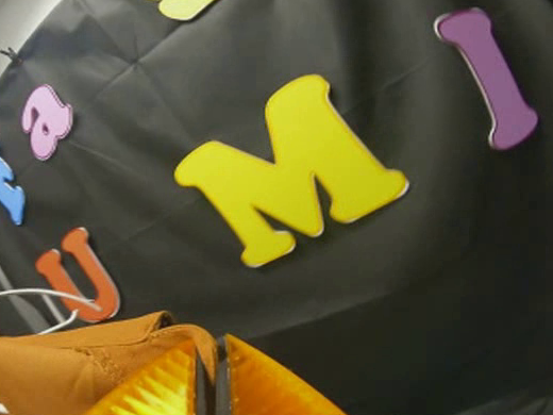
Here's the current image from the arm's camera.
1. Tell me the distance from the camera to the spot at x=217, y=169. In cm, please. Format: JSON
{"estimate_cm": 68.6}
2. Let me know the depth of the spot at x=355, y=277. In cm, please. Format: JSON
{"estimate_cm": 67.6}
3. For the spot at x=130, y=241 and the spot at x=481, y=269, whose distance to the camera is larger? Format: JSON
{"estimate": "spot at x=130, y=241"}
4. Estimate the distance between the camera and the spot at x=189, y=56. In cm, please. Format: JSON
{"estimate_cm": 62.2}
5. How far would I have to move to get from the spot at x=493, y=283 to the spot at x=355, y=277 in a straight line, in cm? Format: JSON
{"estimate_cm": 31.9}
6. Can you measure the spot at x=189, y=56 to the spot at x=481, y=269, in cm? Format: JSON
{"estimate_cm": 77.2}
